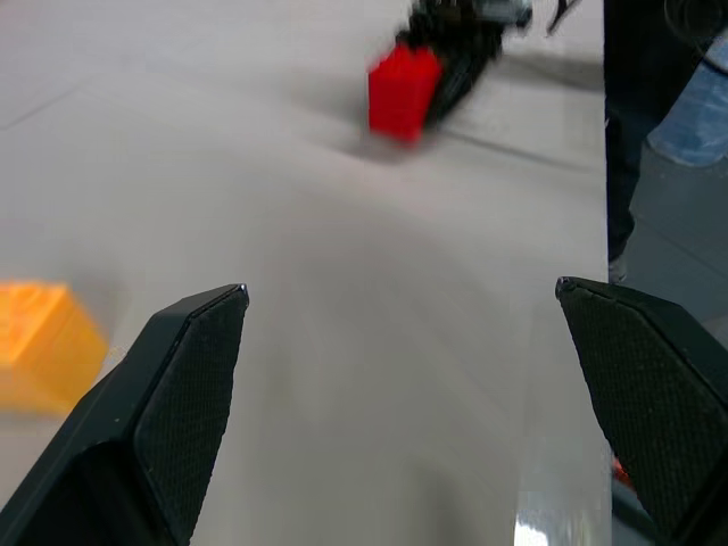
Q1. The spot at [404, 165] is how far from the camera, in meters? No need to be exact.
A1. 0.28 meters.

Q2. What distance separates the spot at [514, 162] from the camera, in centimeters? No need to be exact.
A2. 28 centimeters.

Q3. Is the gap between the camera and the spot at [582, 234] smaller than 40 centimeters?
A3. Yes.

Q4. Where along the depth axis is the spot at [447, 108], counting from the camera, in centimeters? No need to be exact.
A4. 28 centimeters.

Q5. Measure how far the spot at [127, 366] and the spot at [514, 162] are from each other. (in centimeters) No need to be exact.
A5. 26 centimeters.

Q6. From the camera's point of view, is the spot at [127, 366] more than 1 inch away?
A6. Yes.

